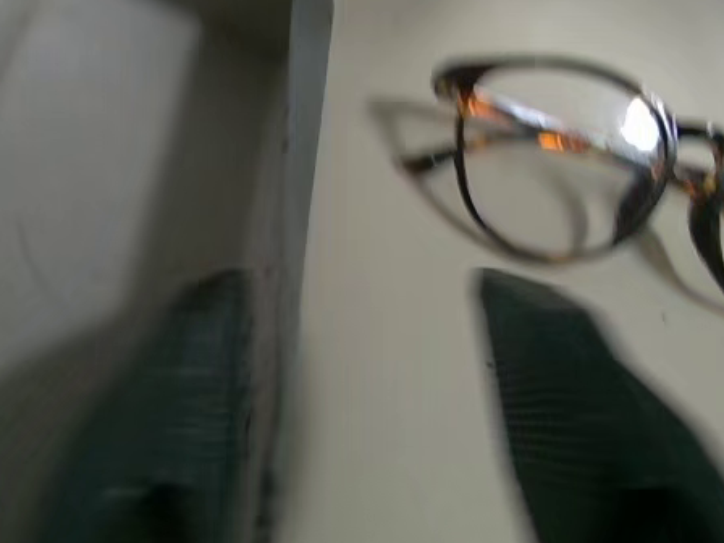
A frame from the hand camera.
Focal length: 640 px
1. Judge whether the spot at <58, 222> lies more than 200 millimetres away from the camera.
no
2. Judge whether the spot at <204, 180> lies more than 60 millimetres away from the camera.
yes
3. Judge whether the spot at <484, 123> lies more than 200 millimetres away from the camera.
no
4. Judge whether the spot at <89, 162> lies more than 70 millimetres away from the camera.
yes
